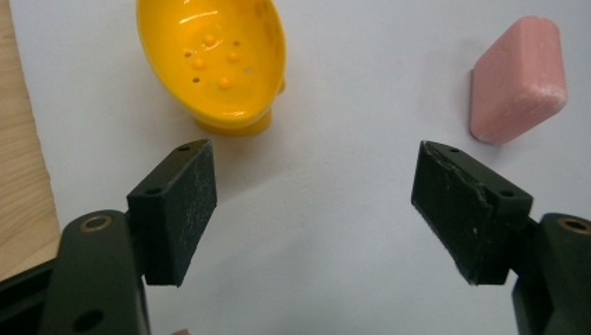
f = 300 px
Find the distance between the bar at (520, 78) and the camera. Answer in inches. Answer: 7.2 inches.
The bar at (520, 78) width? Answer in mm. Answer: 63 millimeters.
